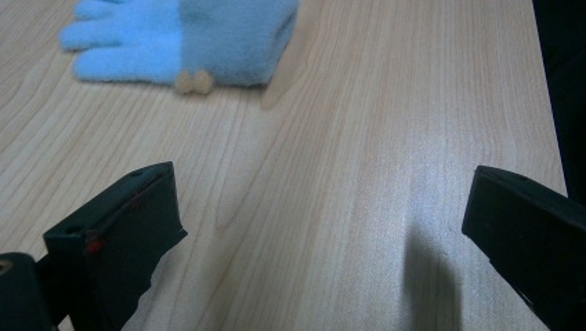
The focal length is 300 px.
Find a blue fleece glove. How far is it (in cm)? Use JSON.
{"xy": [188, 44], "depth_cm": 14.6}
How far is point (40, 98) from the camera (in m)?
0.150
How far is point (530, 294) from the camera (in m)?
0.069
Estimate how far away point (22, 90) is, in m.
0.153
